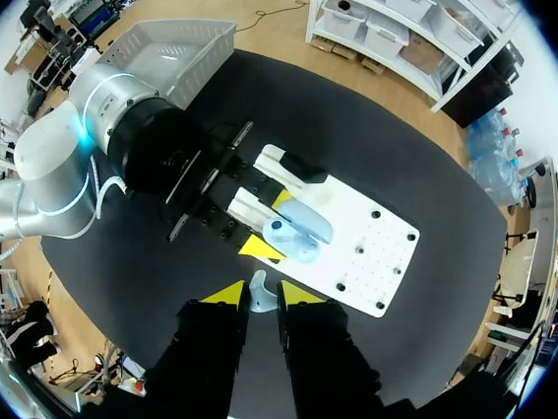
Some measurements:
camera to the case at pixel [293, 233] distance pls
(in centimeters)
15.9 centimeters

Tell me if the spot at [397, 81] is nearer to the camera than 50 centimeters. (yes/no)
no

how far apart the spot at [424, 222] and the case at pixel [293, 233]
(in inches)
11.4 inches

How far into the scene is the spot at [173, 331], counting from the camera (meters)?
0.268 meters

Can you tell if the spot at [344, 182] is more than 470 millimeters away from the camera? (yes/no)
no

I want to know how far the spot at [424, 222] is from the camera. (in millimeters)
306 millimeters

